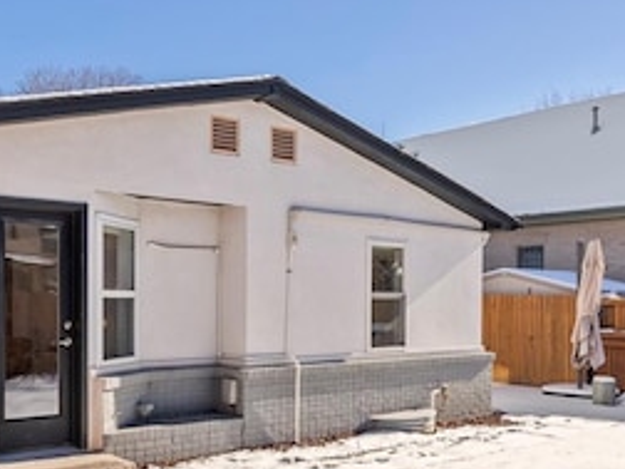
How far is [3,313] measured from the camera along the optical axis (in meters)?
6.53

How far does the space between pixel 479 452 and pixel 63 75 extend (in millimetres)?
26936

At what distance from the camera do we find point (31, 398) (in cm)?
675

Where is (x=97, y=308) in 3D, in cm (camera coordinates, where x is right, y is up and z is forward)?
(-222, -76, 712)

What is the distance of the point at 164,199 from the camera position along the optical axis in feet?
26.8

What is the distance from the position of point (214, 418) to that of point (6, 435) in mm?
2506

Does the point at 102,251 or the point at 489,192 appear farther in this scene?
the point at 489,192

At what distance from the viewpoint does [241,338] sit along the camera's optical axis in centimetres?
849

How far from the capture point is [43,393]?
6.85m

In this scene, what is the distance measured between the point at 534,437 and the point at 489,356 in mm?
2121

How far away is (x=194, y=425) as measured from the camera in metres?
7.74

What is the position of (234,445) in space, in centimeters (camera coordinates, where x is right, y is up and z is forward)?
(-93, -246, 811)

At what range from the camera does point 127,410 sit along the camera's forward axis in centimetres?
750

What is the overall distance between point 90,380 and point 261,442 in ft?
7.89

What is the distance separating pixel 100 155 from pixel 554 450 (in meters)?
6.33

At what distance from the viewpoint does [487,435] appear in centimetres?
990

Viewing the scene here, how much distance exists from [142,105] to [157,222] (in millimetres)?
1343

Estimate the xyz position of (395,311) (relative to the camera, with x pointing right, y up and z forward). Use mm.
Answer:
(1131, -1138, 10502)

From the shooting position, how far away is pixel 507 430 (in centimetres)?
1039
